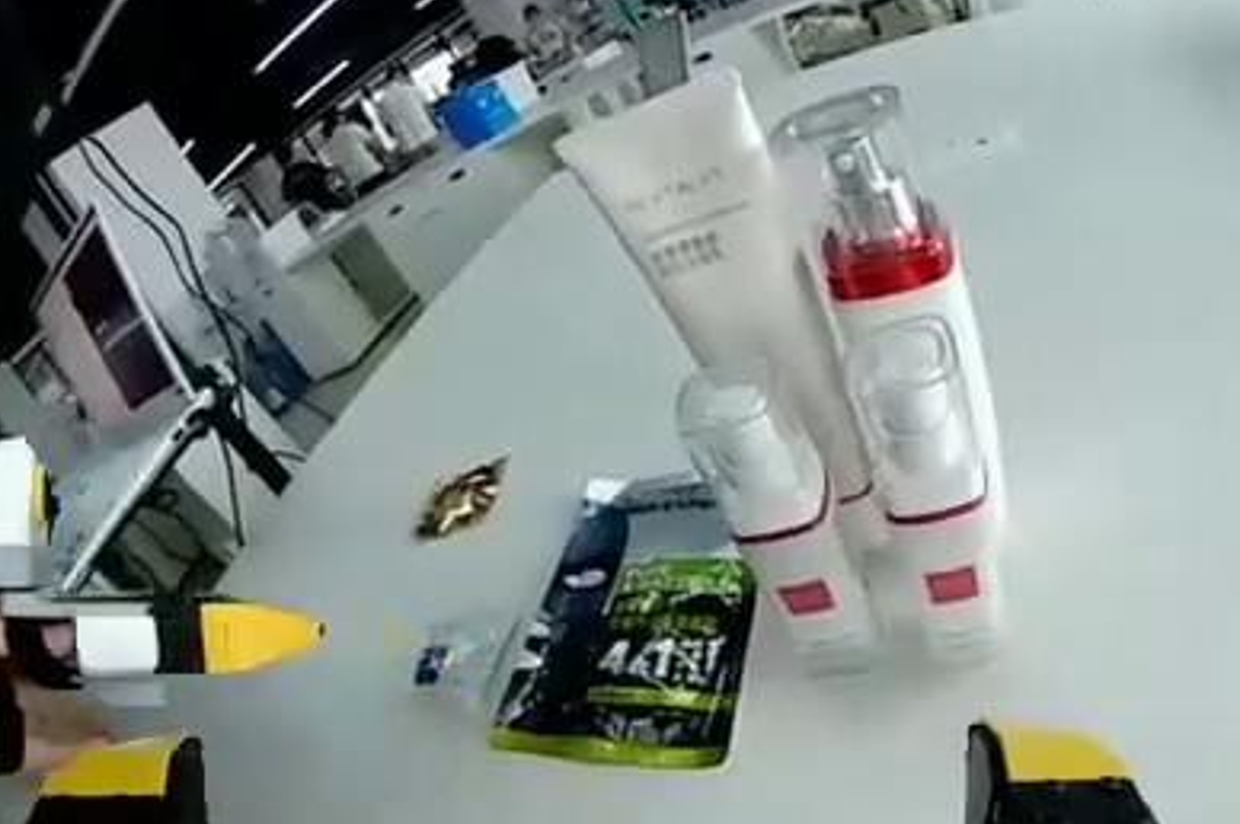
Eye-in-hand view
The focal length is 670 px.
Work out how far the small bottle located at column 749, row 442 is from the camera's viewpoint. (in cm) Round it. 16 cm
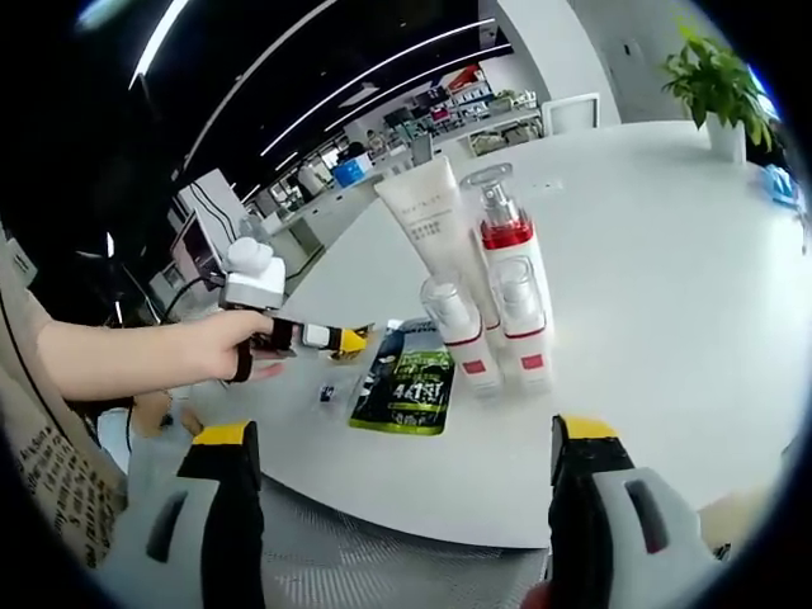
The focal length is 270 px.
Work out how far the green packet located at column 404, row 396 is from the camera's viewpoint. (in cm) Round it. 27 cm
